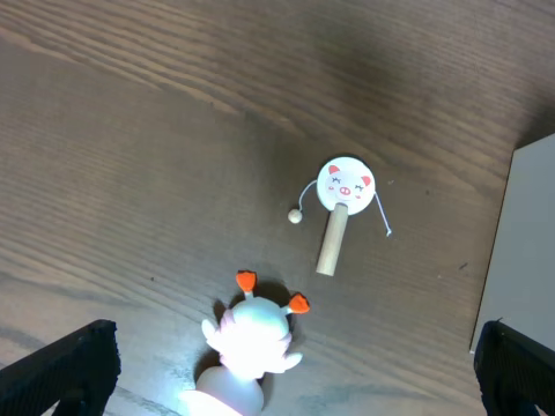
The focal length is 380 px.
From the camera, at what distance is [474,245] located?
326 mm

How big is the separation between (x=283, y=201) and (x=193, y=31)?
178 mm

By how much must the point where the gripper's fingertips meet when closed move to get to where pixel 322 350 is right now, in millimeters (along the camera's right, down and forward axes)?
(34, 86, 217)

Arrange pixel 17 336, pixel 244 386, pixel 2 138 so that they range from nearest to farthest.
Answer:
pixel 244 386 → pixel 17 336 → pixel 2 138

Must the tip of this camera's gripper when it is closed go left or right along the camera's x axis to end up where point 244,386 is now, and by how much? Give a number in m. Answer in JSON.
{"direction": "left", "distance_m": 0.027}

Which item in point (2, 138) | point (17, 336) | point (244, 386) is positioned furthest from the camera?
point (2, 138)

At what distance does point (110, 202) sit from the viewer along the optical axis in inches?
12.79

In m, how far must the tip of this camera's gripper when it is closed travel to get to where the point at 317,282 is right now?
0.228

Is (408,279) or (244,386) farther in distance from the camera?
(408,279)

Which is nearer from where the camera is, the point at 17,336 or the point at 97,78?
the point at 17,336

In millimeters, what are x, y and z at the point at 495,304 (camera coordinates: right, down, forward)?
(178, 79, 298)

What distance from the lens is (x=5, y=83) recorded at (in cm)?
33.7

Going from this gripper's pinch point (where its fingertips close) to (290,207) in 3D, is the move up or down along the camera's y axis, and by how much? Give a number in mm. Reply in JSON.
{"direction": "up", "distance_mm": 34}

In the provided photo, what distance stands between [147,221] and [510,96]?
0.351m

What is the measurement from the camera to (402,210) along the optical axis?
0.328m

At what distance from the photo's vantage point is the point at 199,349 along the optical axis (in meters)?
0.311

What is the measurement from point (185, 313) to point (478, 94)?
330mm

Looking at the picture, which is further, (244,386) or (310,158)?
(310,158)

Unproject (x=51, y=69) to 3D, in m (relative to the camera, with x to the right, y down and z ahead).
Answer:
(-0.201, -0.123, 0.339)

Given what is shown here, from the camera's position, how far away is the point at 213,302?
316mm

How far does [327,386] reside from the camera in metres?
0.308

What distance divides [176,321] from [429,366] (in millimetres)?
216

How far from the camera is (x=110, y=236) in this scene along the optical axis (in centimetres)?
32.1

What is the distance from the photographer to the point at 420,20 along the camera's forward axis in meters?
0.352

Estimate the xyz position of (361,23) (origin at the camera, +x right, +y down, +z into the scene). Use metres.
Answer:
(0.079, -0.174, 0.351)

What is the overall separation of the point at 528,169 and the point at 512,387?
29.5cm

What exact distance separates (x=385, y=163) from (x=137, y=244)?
227 millimetres
